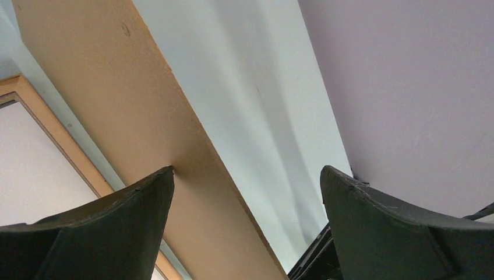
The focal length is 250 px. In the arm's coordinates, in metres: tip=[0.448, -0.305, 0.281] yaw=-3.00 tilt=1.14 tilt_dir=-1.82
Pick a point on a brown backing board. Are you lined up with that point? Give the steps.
Brown backing board: pixel (146, 116)
Going straight down, the gripper lands at: (128, 173)
Gap right in the picture ≈ -0.050 m, ignoring height (the point only appears right of the landing spot because of the viewpoint)
Gap up in the picture ≈ 0.032 m
Picture right, in the arm's axes = (cos(yaw), sin(yaw)) = (cos(-3.00), sin(-3.00)) = (-0.990, -0.141)
Picture up, in the arm's axes = (-sin(yaw), cos(yaw)) = (0.141, -0.990)
Move = gap right × picture right + gap up × picture up = -0.050 × (-0.990, -0.141) + 0.032 × (0.141, -0.990) = (0.054, -0.025) m
Target = tip + move = (0.448, -0.305) + (0.054, -0.025) = (0.502, -0.330) m
Distance to move = √(0.054² + (-0.025)²) = 0.060 m
Lined up (within 0.02 m)? 0.060 ≥ 0.02, so no
